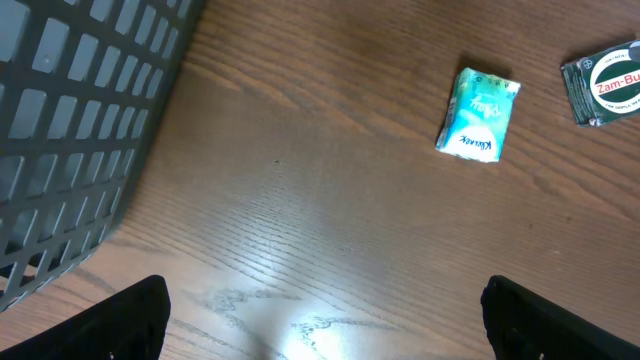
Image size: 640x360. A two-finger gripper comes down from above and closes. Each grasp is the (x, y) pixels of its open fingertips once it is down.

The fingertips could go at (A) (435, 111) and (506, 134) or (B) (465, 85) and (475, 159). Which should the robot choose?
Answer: A

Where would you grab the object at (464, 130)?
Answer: [[427, 108], [513, 134]]

